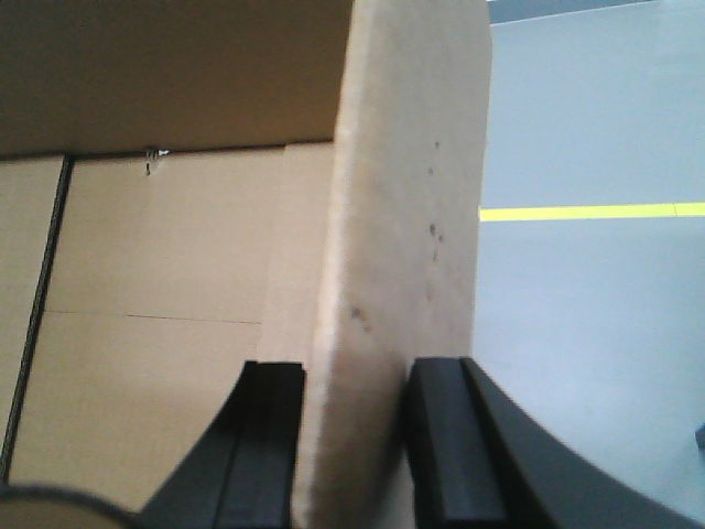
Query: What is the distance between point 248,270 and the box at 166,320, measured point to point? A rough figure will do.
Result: ~65 mm
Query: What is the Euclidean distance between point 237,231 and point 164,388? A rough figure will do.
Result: ~109 mm
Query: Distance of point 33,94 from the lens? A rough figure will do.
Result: ~328 mm
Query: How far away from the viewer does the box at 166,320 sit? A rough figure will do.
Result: ~363 mm
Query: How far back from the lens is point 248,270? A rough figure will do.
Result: ~354 mm
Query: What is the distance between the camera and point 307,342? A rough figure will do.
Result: ~317 mm
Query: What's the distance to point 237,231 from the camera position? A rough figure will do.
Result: ~362 mm
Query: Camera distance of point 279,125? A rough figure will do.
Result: ~345 mm
